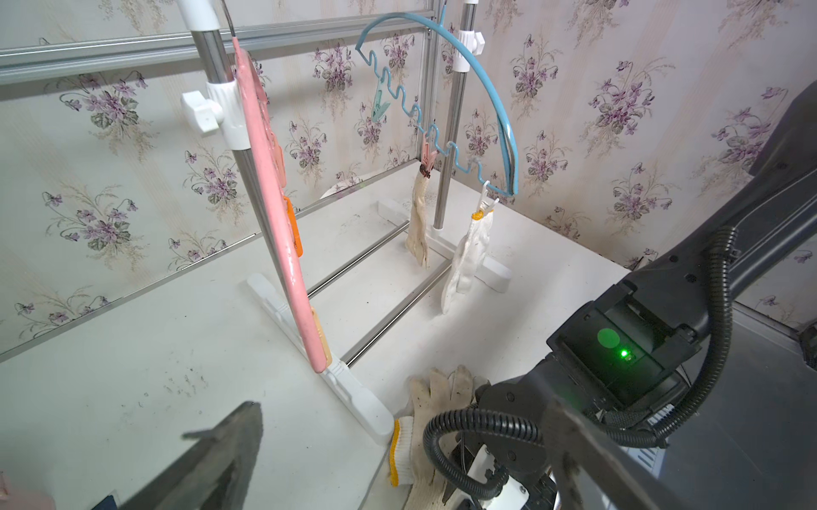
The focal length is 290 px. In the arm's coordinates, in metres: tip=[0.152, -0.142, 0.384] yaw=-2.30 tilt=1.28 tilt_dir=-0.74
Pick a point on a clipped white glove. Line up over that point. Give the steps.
Clipped white glove: at (472, 248)
Going straight down, the gripper lands: below the picture
Error right in the picture ~ 0.136 m
Error up in the picture ~ 0.346 m
Picture right, in the arm's axes = (cos(yaw), sin(yaw)) = (cos(-2.30), sin(-2.30)) = (-0.666, -0.746)
Picture up, in the arm's axes = (-sin(yaw), cos(yaw)) = (0.746, -0.666)
Move = error right * picture right + error up * picture up = 0.136 * (-0.666, -0.746) + 0.346 * (0.746, -0.666) = (0.168, -0.332) m
Goal = tip + move = (0.152, -0.142) + (0.168, -0.332) = (0.320, -0.474) m
Length of the move = sqrt(0.168**2 + (-0.332)**2) = 0.372 m
Lined up before the move (within 0.02 m)? 0.372 >= 0.02, so no
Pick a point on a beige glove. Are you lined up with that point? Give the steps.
Beige glove: at (438, 397)
Going straight down, the gripper lands: below the picture
Error right in the picture ~ 0.072 m
Error up in the picture ~ 0.145 m
Picture right, in the arm's axes = (cos(yaw), sin(yaw)) = (cos(-2.30), sin(-2.30)) = (-0.666, -0.746)
Picture up, in the arm's axes = (-sin(yaw), cos(yaw)) = (0.746, -0.666)
Move = error right * picture right + error up * picture up = 0.072 * (-0.666, -0.746) + 0.145 * (0.746, -0.666) = (0.060, -0.150) m
Goal = tip + move = (0.152, -0.142) + (0.060, -0.150) = (0.212, -0.292) m
Length of the move = sqrt(0.060**2 + (-0.150)**2) = 0.162 m
Lined up (within 0.02 m)? 0.162 >= 0.02, so no
